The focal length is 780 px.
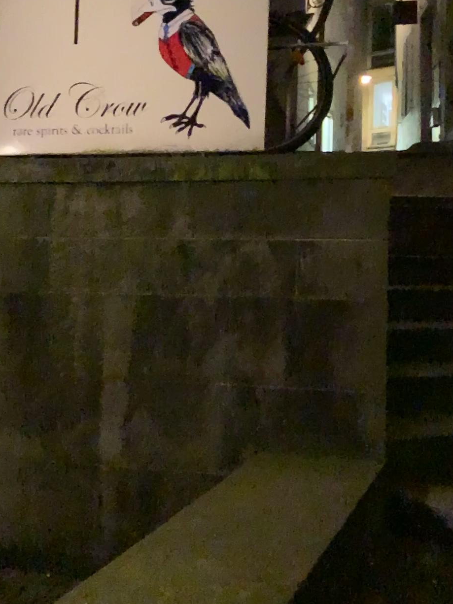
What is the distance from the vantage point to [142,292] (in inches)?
127

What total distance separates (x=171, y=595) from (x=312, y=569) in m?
0.40

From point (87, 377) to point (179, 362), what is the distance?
41cm

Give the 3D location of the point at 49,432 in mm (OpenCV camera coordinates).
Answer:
(-752, 556, 3363)

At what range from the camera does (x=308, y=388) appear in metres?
3.08

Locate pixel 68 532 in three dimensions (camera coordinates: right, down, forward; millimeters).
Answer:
(-668, 973, 3356)

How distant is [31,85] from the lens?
3390mm

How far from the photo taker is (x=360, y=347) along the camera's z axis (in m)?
3.04

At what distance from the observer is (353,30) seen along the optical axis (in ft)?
10.3

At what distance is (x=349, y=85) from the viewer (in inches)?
123

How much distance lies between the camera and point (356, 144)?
3141mm

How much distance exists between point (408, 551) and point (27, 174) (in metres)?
2.12

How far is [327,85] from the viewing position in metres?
3.22

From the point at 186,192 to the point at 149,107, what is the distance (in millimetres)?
409

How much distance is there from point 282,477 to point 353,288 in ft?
2.54

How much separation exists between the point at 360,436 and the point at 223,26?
1.75 metres

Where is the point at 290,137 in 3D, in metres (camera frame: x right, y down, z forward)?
(0.27, -0.70, 3.27)

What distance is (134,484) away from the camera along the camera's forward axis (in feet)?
10.8
